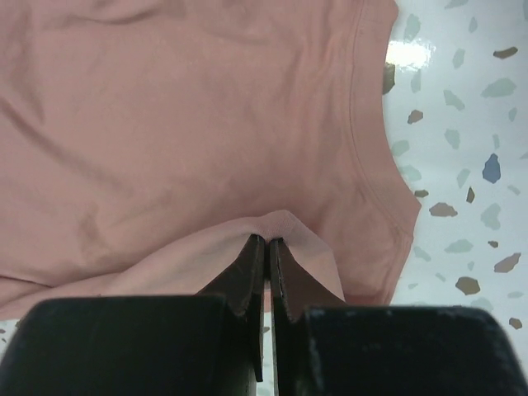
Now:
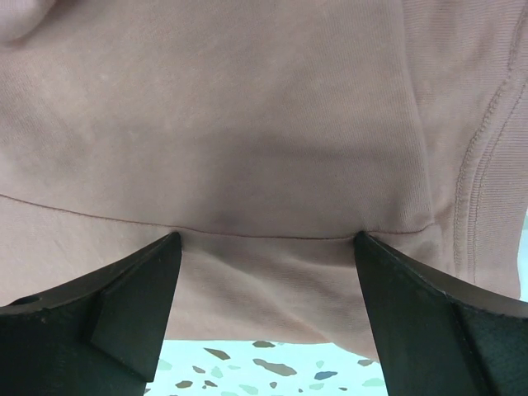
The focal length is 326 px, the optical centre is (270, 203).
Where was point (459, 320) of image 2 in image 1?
on the gripper
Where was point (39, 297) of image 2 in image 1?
on the gripper
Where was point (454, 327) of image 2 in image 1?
on the gripper
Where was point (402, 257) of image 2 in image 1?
on the gripper
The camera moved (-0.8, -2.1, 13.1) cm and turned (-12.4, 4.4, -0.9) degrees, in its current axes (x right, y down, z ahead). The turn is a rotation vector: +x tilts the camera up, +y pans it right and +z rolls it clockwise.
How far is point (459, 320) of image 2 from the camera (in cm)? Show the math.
In image 1: it moves with the camera, so can't triangulate
Depth by eye: about 6.8 cm
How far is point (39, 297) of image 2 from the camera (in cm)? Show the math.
In image 1: it moves with the camera, so can't triangulate
Depth by eye: about 7.8 cm
